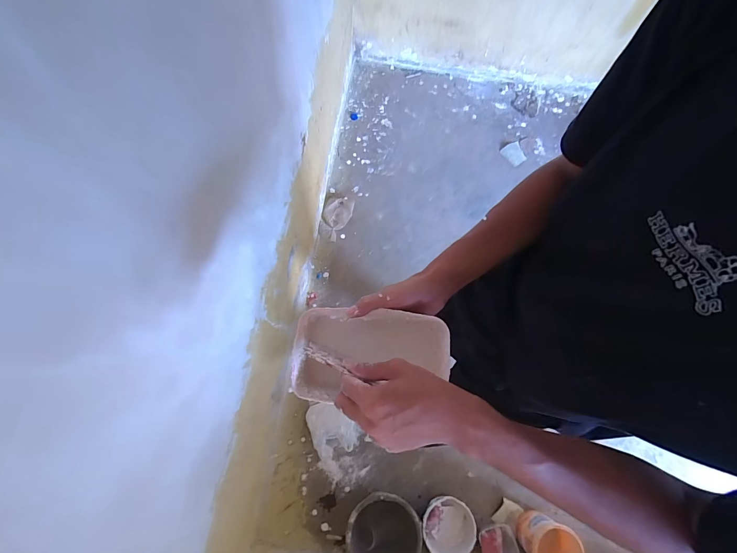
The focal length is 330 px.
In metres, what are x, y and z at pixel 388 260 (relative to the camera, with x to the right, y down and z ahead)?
(0.093, -0.074, 1.514)

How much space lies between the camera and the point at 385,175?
64.30 inches

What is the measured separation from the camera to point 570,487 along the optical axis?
291 mm

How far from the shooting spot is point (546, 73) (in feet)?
5.801

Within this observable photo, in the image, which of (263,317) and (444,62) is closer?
(263,317)

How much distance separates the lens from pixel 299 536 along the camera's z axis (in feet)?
3.966

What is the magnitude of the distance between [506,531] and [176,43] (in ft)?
5.797

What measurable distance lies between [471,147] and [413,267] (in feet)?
2.439

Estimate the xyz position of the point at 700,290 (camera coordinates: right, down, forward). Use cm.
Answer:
(21.8, 0.9, 21.5)

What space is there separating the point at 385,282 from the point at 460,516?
92.2 centimetres

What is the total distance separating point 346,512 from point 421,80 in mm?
2067

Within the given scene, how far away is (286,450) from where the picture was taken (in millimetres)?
1303

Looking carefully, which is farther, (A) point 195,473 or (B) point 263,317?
(B) point 263,317

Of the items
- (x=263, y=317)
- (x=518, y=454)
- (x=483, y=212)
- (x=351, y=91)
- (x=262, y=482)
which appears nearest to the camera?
(x=518, y=454)

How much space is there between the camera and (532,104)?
1804 mm

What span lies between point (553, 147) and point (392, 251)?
1.035 metres

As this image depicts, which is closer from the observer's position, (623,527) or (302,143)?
(623,527)

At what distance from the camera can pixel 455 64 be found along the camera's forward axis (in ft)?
5.808

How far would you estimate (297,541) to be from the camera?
1198 millimetres

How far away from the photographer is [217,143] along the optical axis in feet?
2.995

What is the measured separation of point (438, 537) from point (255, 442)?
73.5cm

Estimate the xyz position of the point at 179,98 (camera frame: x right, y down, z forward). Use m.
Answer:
(-0.467, -0.442, 0.813)

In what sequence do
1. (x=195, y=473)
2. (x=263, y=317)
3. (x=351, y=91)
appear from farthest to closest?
1. (x=351, y=91)
2. (x=263, y=317)
3. (x=195, y=473)
